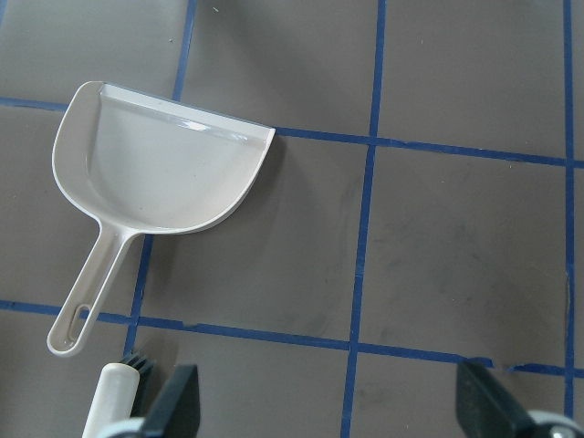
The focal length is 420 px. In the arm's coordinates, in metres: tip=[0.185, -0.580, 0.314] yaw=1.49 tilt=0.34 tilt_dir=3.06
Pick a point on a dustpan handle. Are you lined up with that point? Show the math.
Dustpan handle: at (69, 330)
Going straight down, the gripper lands at: (307, 342)
Error right in the picture ~ -0.227 m
Error up in the picture ~ 0.018 m
Picture right, in the arm's axes = (cos(yaw), sin(yaw)) = (cos(1.49), sin(1.49)) = (0.081, 0.997)
Picture up, in the arm's axes = (-sin(yaw), cos(yaw)) = (-0.997, 0.081)
Move = error right * picture right + error up * picture up = -0.227 * (0.081, 0.997) + 0.018 * (-0.997, 0.081) = (-0.036, -0.225) m
Goal = tip + move = (0.185, -0.580) + (-0.036, -0.225) = (0.149, -0.805) m
Distance to move = sqrt((-0.036)**2 + (-0.225)**2) = 0.228 m
Lined up (within 0.02 m)? 0.228 >= 0.02, so no
